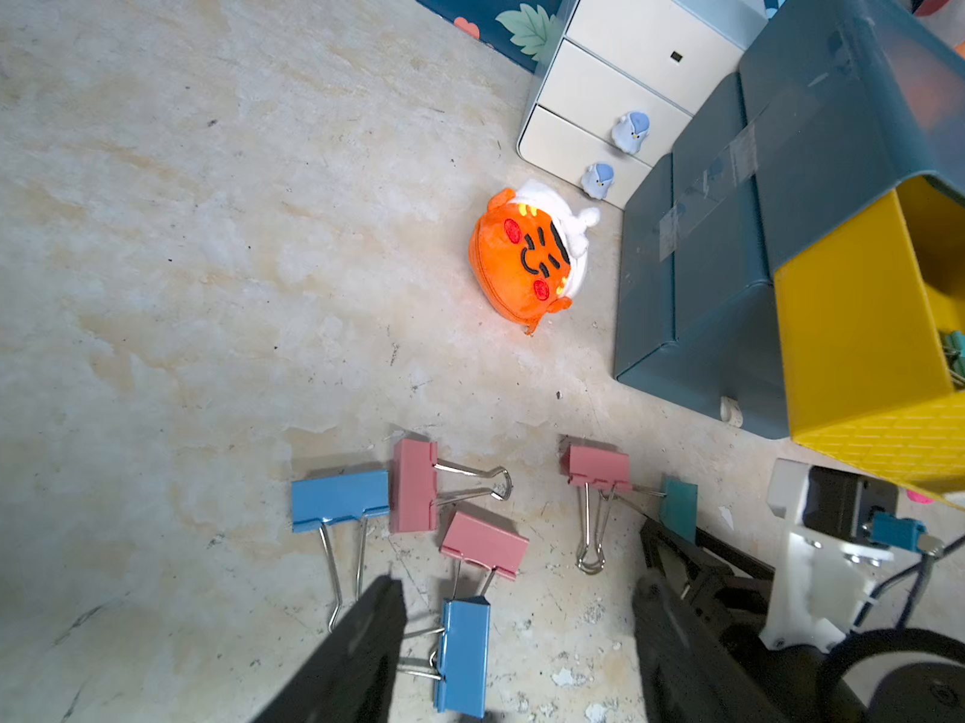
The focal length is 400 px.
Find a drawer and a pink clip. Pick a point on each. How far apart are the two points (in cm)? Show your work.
Drawer: pixel (587, 91), depth ≈ 35.3 cm
Pink clip: pixel (478, 543), depth ≈ 24.9 cm
Difference across the image ≈ 33.7 cm
Depth difference = 35.3 − 24.9 = 10.4 cm
Total distance = √(difference across the image² + depth difference²) = √(33.7² + 10.4²) = 35.3 cm
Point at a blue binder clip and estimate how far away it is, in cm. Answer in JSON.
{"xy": [329, 500], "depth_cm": 22.6}
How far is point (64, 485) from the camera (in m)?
0.200
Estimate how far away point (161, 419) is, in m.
0.224
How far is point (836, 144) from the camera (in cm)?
20.2
